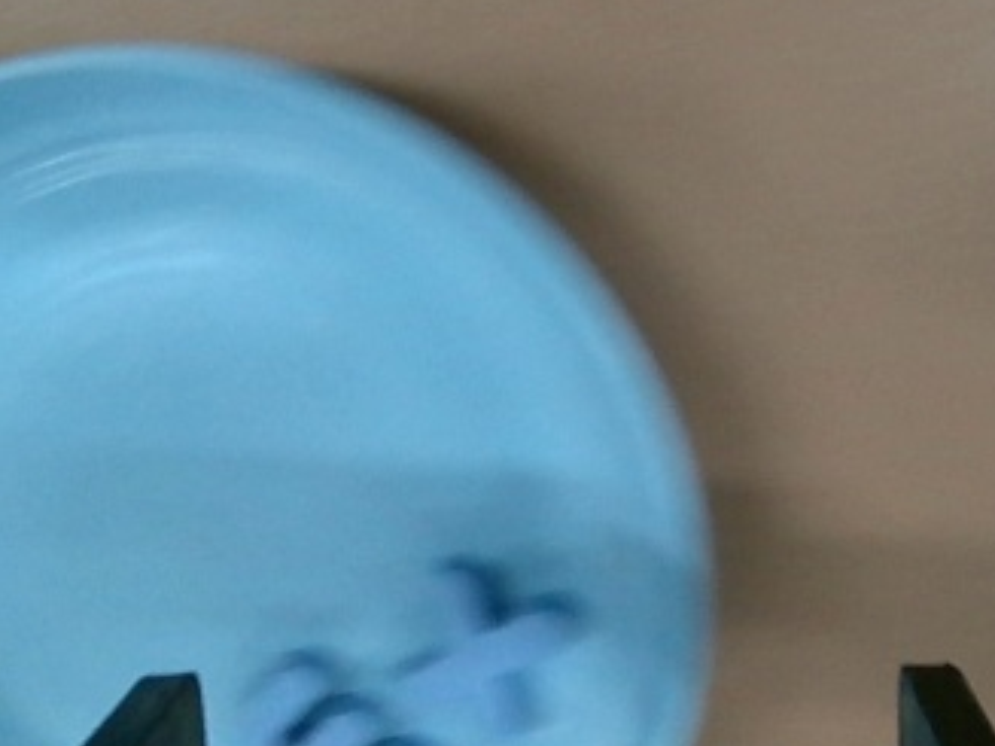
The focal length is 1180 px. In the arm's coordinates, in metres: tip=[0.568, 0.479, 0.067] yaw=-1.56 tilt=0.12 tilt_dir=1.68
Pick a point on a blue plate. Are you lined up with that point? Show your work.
Blue plate: pixel (123, 366)
Spot straight below the gripper: (607, 542)
Error right in the image ≈ -0.095 m
Error up in the image ≈ 0.031 m
Image right, in the arm's axes = (cos(yaw), sin(yaw)) = (cos(-1.56), sin(-1.56)) = (0.011, -1.000)
Image up, in the arm's axes = (-sin(yaw), cos(yaw)) = (1.000, 0.011)
Move = error right * image right + error up * image up = -0.095 * (0.011, -1.000) + 0.031 * (1.000, 0.011) = (0.030, 0.095) m
Target = tip + move = (0.568, 0.479) + (0.030, 0.095) = (0.598, 0.574) m
Length of the move = sqrt(0.030^2 + 0.095^2) = 0.100 m
Lined up (within 0.02 m)? 0.100 >= 0.02, so no
